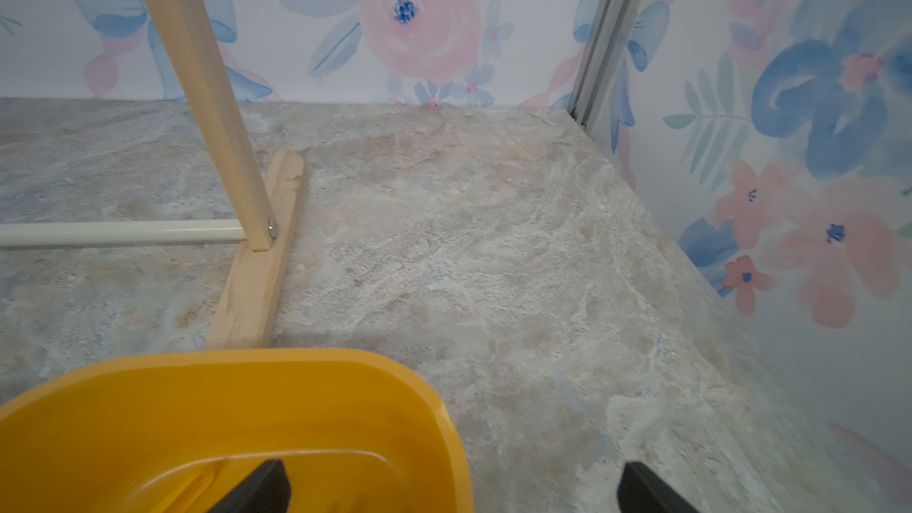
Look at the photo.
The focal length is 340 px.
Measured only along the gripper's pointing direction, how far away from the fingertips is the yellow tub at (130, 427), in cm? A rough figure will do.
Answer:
4 centimetres
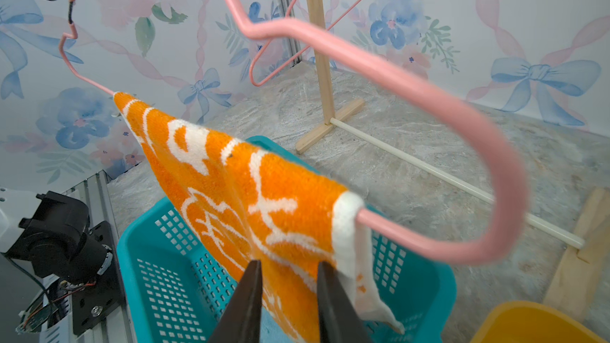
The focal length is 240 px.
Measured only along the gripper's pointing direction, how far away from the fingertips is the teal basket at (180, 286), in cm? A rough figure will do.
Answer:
16 centimetres
